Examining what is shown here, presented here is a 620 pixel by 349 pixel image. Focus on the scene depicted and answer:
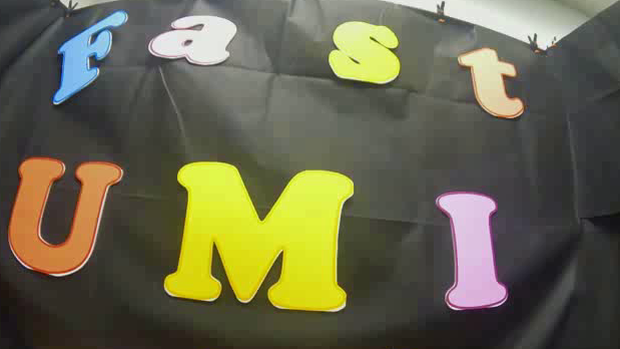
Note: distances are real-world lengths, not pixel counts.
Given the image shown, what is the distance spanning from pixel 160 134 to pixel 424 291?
0.70 meters

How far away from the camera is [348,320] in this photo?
1.841 feet

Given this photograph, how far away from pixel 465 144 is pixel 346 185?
1.230 ft

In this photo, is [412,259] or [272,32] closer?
[412,259]

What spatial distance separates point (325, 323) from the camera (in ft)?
1.82

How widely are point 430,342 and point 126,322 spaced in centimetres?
65.6

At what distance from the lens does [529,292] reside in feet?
2.06

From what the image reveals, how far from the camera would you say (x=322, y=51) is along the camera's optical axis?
86.0 cm

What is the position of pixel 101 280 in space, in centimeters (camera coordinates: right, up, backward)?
(-44.1, -23.5, -53.7)

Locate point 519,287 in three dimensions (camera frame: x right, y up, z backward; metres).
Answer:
(0.526, -0.296, -0.628)

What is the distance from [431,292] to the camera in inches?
23.66

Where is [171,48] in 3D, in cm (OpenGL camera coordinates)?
(-37.9, 41.3, -78.1)

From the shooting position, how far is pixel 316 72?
0.83 metres

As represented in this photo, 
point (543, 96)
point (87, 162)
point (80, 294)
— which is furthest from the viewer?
point (543, 96)

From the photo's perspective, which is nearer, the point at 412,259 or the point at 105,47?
the point at 412,259

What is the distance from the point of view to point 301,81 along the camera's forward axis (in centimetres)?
81.1

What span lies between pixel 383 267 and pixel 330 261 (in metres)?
0.11

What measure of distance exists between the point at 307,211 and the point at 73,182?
55.2 cm

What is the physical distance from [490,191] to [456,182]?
0.10 m

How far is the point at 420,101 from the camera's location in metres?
0.83

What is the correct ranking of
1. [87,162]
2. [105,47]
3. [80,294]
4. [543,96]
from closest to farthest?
[80,294], [87,162], [105,47], [543,96]

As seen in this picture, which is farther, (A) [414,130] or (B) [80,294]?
(A) [414,130]

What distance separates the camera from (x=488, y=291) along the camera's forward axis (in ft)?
2.02
